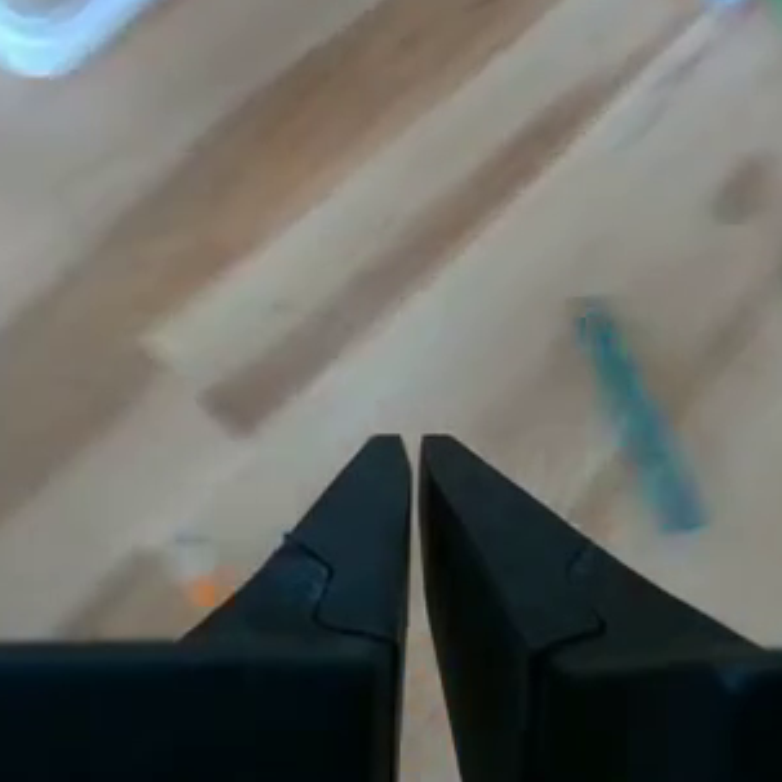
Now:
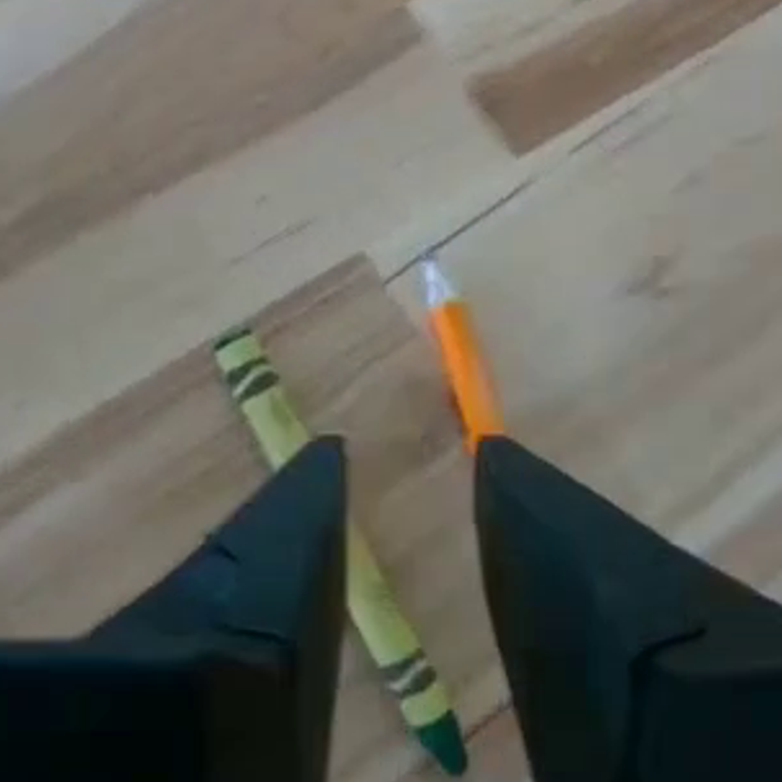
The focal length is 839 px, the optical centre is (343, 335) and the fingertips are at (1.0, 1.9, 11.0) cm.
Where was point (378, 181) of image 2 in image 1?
[143, 488]
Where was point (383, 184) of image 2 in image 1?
[151, 490]
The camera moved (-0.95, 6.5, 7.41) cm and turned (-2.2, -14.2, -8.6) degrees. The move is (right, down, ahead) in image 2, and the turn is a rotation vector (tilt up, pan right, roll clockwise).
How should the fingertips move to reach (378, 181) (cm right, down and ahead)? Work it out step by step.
Match in image 1: (143, 488)
Lens distortion: small
With the camera's turn undone = (143, 488) rotated by (2.2, 14.2, 8.6) degrees = (337, 436)
Parallax in y = 436 − 181 = 255 px
Pixels from centre = 436 − 335 = 101 px
Depth = (focal length × move down − pixels from centre × move ahead) ÷ parallax = (839 × 6.5 − 101 × 7.41) ÷ 255 = (5453.5 − 748.41) ÷ 255 = 4705.09 ÷ 255 = 18.5 cm
Right of the camera = (x − centre x) × depth ÷ focal length = (378 − 343) × 18.5 ÷ 839 = 0.8 cm
Down from the camera = (y − centre y) × depth ÷ focal length = (181 − 335) × 18.5 ÷ 839 = -3.4 cm
Offset = (right, down, depth) − fingertips = (0.8, -3.4, 18.5) − (1.0, 1.9, 11.0) = (-0.2, -5.3, 7.5) cm
Between the fingers? no
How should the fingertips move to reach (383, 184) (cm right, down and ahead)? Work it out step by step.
Match in image 1: (151, 490)
Lens distortion: small
With the camera's turn undone = (151, 490) rotated by (2.2, 14.2, 8.6) degrees = (344, 439)
Parallax in y = 439 − 184 = 255 px
Pixels from centre = 439 − 335 = 104 px
Depth = (focal length × move down − pixels from centre × move ahead) ÷ parallax = (839 × 6.5 − 104 × 7.41) ÷ 255 = (5453.5 − 770.64) ÷ 255 = 4682.86 ÷ 255 = 18.4 cm
Right of the camera = (x − centre x) × depth ÷ focal length = (383 − 343) × 18.4 ÷ 839 = 0.9 cm
Down from the camera = (y − centre y) × depth ÷ focal length = (184 − 335) × 18.4 ÷ 839 = -3.3 cm
Offset = (right, down, depth) − fingertips = (0.9, -3.3, 18.4) − (1.0, 1.9, 11.0) = (-0.1, -5.2, 7.4) cm
Between the fingers? no
